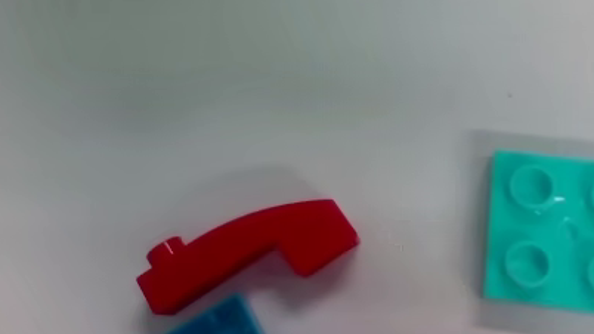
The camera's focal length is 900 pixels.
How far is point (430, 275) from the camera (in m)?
0.203
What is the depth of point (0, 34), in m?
0.249
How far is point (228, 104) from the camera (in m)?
0.226
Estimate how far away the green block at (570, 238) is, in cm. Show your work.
True size ~ 3.1 cm
Opposite edges: (563, 308), (578, 160)
Size in the image = sqrt((578 - 563)**2 + (308 - 160)**2) = 149 px
Distance = focal length * true size / size in the image = 900 * 3.1 / 149 = 18.7 cm
